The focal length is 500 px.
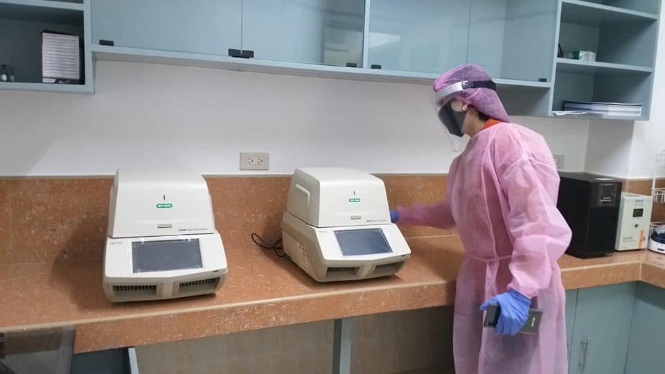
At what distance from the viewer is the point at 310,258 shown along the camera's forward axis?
176 centimetres

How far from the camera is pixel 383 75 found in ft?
6.77

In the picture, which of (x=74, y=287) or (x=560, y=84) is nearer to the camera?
(x=74, y=287)

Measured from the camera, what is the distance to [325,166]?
2328 mm

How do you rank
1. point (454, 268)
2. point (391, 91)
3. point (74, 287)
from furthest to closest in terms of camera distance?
point (391, 91) > point (454, 268) > point (74, 287)

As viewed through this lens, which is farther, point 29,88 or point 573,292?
point 573,292

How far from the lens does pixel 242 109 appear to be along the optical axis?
7.09 feet

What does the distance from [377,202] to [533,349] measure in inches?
29.0

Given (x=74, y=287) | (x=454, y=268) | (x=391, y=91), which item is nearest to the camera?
(x=74, y=287)

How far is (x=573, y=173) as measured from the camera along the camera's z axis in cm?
260

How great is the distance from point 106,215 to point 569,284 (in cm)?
191

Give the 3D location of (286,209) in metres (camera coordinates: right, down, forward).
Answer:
(-0.20, 0.10, 2.16)

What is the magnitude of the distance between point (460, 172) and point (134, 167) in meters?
1.20

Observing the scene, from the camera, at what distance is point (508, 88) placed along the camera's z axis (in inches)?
99.2

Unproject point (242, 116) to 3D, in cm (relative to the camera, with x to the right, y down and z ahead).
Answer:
(-39, -30, 217)

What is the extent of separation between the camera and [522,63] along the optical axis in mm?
2348

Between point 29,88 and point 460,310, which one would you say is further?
point 460,310

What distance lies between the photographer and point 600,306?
2318 mm

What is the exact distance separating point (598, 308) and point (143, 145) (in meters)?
2.14

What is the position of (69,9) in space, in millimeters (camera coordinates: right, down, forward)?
(-821, -555, 1567)

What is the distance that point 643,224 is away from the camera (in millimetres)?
2459

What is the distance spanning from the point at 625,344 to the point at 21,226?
2.70 meters

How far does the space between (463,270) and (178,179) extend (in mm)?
1065
